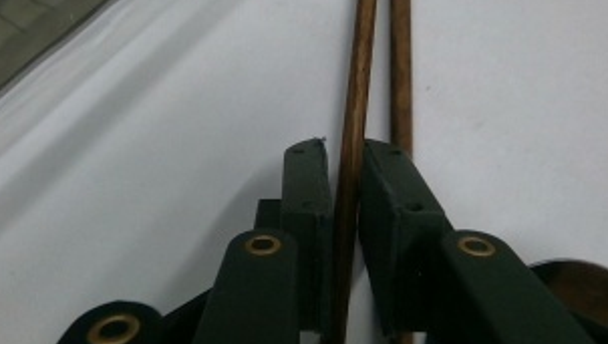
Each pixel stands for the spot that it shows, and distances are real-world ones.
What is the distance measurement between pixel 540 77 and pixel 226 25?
10.1 centimetres

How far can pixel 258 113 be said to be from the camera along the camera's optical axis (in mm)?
126

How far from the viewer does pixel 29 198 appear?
0.114 m

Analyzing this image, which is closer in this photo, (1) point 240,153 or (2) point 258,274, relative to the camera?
(2) point 258,274

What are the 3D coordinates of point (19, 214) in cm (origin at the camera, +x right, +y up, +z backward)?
(-7.3, -1.1, -11.2)

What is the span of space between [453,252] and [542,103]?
86mm

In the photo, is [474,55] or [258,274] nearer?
[258,274]

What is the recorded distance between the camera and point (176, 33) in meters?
0.135

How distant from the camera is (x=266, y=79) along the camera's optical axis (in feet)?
0.429

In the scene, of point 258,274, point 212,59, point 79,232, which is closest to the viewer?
point 258,274

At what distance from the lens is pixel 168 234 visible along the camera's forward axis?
4.42 inches

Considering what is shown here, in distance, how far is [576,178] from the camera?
0.123 meters

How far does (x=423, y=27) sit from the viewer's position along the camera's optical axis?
14.1cm

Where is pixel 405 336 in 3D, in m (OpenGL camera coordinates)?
(0.021, -0.034, -0.092)

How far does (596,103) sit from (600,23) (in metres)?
0.034

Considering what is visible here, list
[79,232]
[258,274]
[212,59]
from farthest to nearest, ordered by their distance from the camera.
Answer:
[212,59], [79,232], [258,274]

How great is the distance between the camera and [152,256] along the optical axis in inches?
4.33

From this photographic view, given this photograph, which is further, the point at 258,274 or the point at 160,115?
the point at 160,115

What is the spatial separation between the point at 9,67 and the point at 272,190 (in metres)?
0.082

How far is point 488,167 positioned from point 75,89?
4.77 inches

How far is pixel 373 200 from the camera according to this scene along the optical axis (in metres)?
0.087

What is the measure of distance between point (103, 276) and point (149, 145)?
0.036 m

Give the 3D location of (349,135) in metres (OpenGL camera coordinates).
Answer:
(0.012, 0.010, -0.114)
